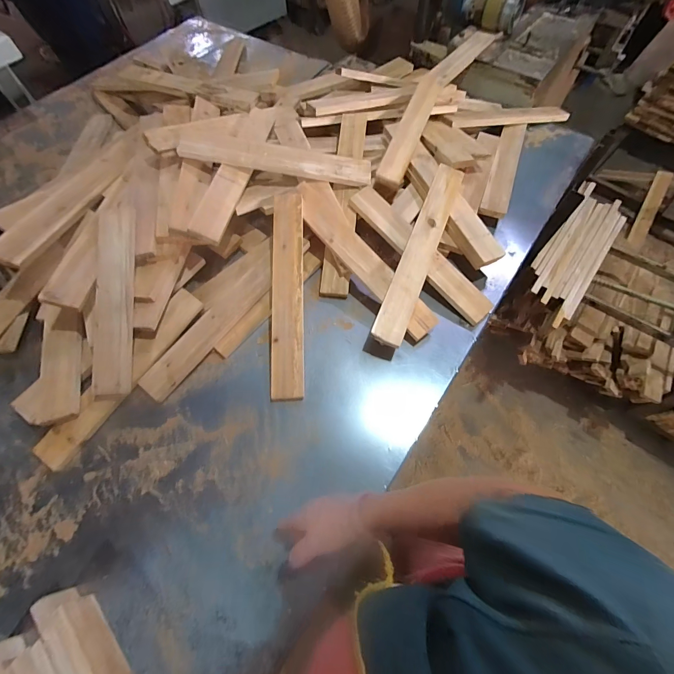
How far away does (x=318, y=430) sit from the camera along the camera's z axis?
668 mm

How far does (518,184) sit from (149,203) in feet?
3.439

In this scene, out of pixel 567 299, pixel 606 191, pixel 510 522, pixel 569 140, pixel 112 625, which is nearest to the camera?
pixel 510 522

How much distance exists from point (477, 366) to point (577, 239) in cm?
68.6

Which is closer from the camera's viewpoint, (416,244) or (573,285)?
(416,244)

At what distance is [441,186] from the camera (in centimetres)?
84.0

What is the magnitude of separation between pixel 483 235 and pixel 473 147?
0.336 m

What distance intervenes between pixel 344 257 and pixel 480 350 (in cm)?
105.4

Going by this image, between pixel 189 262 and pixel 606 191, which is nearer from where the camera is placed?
pixel 189 262

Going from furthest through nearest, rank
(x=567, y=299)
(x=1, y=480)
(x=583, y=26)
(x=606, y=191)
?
(x=606, y=191) → (x=583, y=26) → (x=567, y=299) → (x=1, y=480)

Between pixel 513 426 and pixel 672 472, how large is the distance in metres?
0.669

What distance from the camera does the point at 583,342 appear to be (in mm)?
1198

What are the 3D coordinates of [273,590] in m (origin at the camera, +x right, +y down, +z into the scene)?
(-0.111, 0.444, 0.566)

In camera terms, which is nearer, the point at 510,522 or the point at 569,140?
the point at 510,522

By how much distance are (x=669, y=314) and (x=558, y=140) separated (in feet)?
2.482

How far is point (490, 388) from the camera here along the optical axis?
151.0cm

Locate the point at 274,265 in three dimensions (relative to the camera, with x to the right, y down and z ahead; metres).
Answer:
(-0.149, -0.169, 0.767)

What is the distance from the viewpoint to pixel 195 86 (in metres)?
1.023

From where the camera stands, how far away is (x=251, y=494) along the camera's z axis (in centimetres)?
63.6

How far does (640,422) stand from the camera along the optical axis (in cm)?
142.0

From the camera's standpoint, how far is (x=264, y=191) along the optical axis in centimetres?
87.2

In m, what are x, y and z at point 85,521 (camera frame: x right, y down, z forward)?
(-0.489, 0.359, 0.631)

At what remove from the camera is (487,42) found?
1.191m
